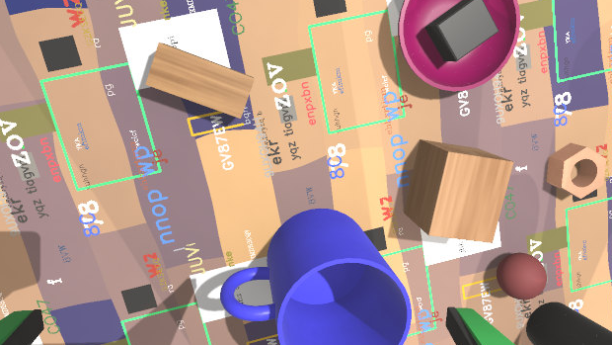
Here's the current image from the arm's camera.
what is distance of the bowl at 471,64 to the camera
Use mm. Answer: 377 mm
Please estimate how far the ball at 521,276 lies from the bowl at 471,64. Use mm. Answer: 178 mm
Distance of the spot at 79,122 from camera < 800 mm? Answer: Yes
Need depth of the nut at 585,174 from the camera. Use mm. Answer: 414 mm
